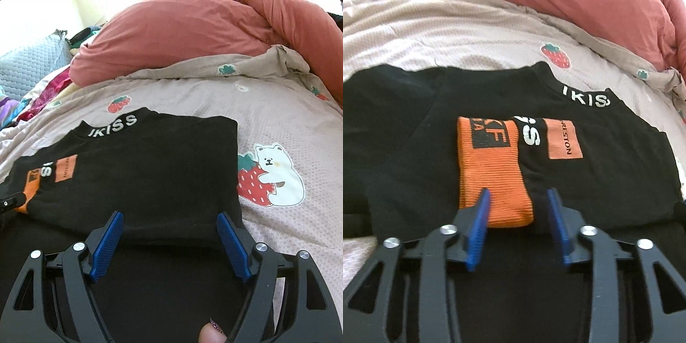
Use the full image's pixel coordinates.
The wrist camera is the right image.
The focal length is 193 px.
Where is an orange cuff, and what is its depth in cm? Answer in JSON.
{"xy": [493, 173], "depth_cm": 13.7}
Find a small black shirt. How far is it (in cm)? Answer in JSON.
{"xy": [596, 186], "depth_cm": 17.6}
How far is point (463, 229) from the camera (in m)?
0.081
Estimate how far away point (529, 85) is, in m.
0.218
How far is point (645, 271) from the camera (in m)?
0.048
